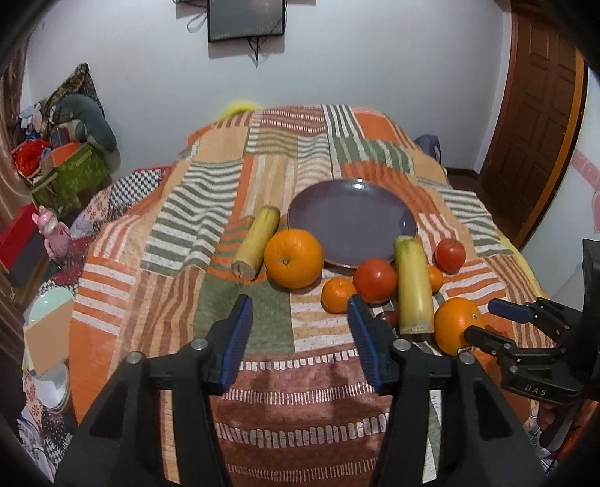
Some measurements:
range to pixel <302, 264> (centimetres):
24
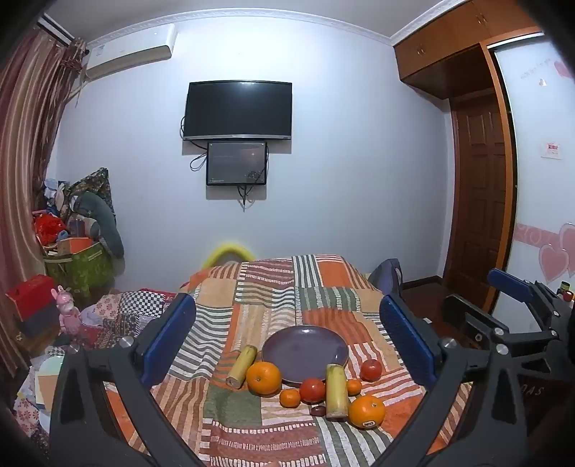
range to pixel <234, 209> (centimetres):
148
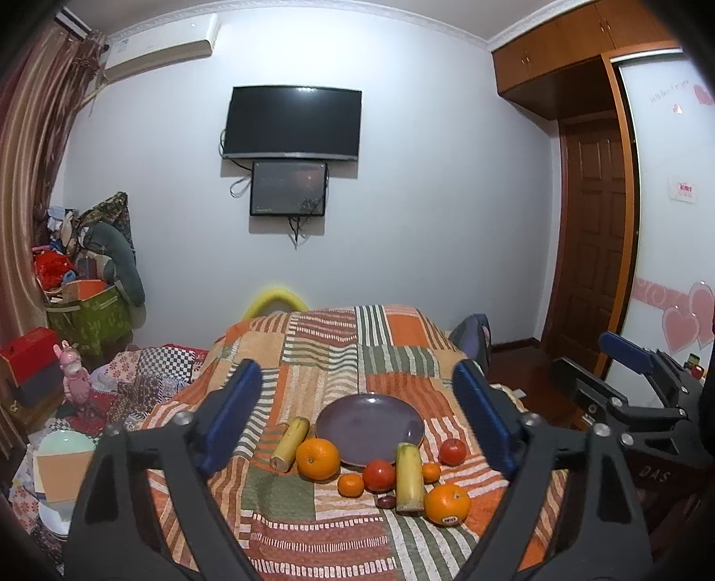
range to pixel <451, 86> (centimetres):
141
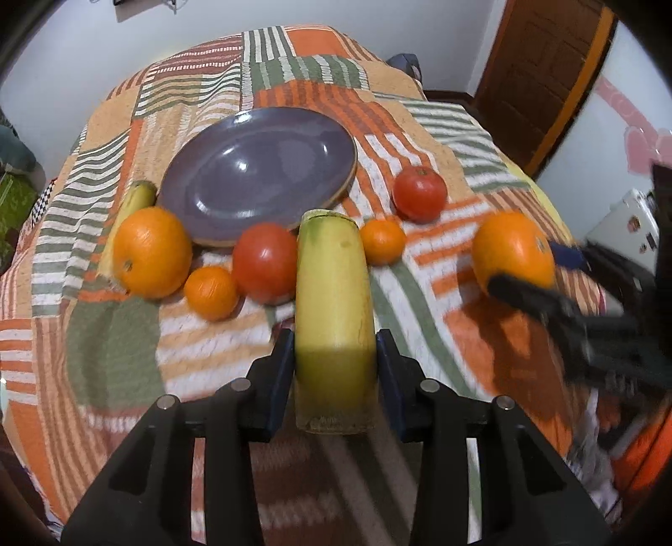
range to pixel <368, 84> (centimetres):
37
